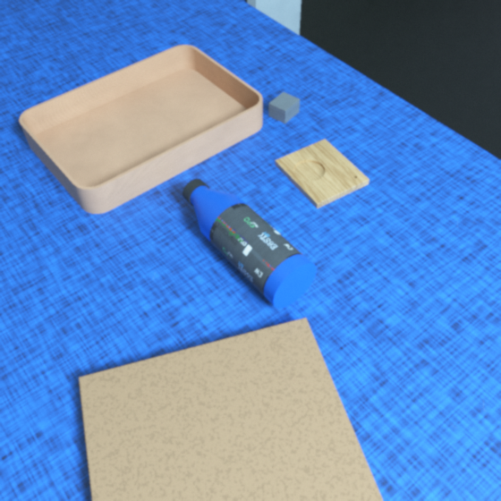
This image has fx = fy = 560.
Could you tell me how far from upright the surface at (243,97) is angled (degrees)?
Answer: 0
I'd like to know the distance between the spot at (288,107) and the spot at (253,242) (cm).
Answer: 28
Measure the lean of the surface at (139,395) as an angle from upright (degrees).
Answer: 90
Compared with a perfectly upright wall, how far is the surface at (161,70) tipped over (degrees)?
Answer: 0
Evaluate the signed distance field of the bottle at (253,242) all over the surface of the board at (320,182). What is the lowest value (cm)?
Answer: 8
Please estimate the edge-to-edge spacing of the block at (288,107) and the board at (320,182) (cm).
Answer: 6
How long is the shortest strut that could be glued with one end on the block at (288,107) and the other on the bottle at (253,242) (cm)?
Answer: 18
